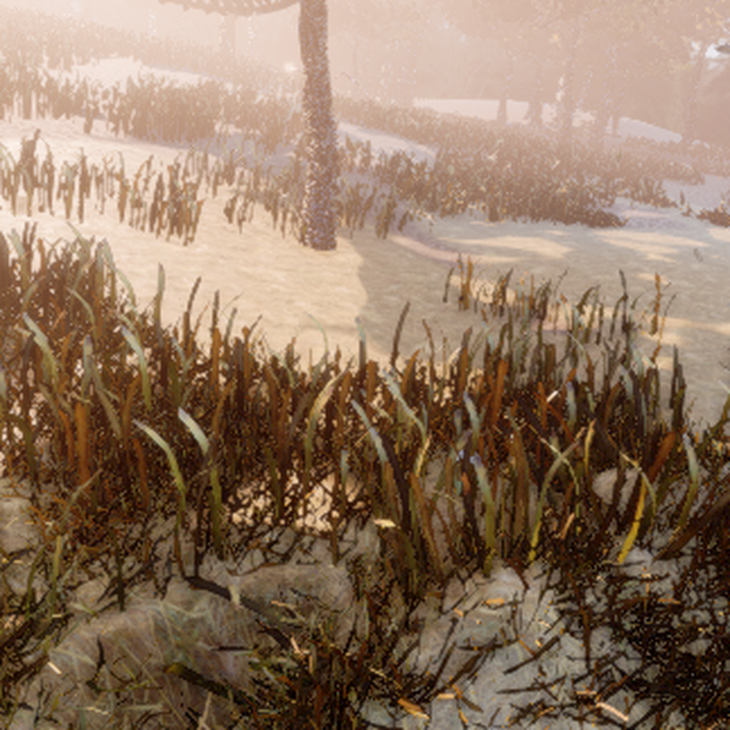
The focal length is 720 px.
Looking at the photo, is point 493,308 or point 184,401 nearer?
point 184,401

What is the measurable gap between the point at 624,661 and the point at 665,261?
16.8 m

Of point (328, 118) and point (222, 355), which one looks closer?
point (222, 355)

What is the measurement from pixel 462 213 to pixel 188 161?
30.3ft

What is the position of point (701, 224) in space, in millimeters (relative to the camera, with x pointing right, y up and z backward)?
(13549, 5614, -27629)

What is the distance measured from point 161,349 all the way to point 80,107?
17336 mm

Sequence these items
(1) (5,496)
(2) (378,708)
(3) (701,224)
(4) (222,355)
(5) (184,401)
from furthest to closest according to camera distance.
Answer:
(3) (701,224) → (4) (222,355) → (5) (184,401) → (1) (5,496) → (2) (378,708)

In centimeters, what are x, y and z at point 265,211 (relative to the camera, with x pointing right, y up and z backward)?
(-234, 378, -1806)

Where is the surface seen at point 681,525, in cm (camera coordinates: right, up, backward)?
(258, -130, -564)

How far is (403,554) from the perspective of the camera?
5623 millimetres

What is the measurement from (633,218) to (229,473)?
83.1ft

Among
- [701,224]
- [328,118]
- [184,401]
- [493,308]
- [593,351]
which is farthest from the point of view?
[701,224]

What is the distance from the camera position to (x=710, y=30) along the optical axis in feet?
233

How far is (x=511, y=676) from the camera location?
4491 millimetres

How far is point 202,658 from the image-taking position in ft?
17.8

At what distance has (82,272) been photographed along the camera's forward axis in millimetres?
9839

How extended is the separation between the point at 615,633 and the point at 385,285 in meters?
10.4

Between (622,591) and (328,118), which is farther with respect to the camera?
(328,118)

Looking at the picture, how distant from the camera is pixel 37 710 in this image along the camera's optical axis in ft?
13.0

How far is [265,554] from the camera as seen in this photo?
5.99 metres

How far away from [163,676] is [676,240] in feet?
73.9

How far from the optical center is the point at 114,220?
583 inches

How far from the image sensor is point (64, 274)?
32.6 ft
